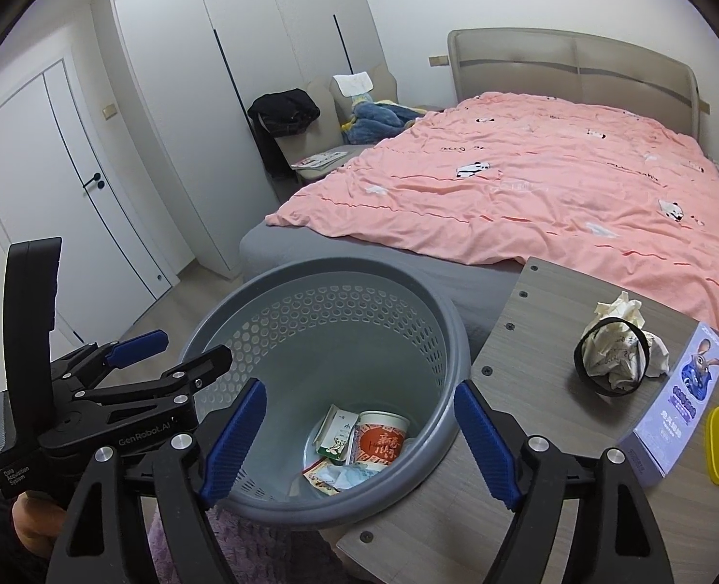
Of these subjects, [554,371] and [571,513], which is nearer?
[571,513]

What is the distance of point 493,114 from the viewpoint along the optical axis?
123.9 centimetres

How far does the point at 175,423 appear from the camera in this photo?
0.340 ft

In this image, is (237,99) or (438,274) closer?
(438,274)

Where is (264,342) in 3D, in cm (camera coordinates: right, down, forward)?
(-11.5, 6.0, 34.3)

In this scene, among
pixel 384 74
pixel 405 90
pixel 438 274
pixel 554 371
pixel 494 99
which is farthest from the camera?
pixel 405 90

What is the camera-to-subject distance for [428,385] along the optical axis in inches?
11.75

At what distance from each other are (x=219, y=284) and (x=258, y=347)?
1505 millimetres

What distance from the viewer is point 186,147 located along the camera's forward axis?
46.89 inches

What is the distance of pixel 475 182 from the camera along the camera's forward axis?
64.8cm

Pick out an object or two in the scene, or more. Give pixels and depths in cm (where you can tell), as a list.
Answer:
- small wooden table [543, 349]: 19.7 cm
- black band [583, 368]
- purple box [675, 406]

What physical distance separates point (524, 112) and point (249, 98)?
151.6cm

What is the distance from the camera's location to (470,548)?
0.11 metres

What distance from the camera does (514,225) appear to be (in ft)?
1.52

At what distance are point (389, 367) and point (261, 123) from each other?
1537 mm

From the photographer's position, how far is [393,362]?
35.1cm

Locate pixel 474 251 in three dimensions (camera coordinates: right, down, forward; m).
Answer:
(0.198, -0.071, 0.485)

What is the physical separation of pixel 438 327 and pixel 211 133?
158.8 cm
